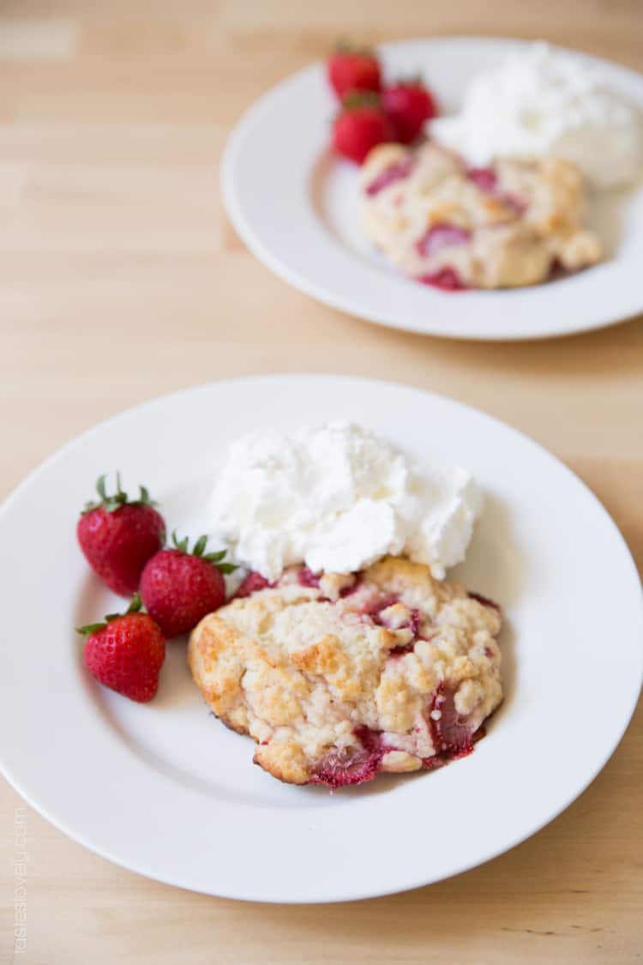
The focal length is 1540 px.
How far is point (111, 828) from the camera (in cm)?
47.4
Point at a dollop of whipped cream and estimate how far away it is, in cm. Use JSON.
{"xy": [338, 503], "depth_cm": 54.0}
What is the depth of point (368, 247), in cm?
71.4
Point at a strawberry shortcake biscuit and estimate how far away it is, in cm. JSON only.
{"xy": [350, 670], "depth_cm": 50.1}
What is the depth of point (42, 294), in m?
0.699
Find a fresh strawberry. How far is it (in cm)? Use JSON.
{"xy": [119, 537], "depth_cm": 53.7}
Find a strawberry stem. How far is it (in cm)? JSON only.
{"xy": [117, 497], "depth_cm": 54.2}
